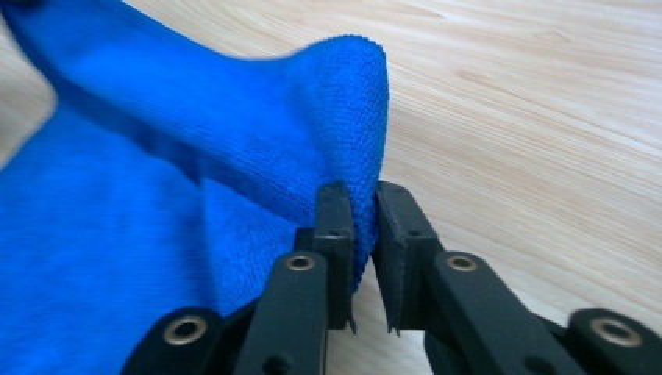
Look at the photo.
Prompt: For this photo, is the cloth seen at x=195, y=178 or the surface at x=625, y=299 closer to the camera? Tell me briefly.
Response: Closer: the surface at x=625, y=299

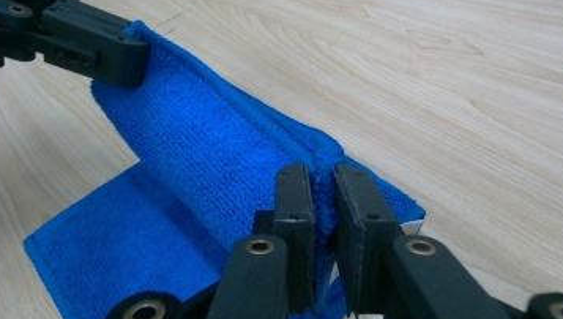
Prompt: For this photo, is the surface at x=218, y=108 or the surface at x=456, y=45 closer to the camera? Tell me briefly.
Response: Closer: the surface at x=218, y=108

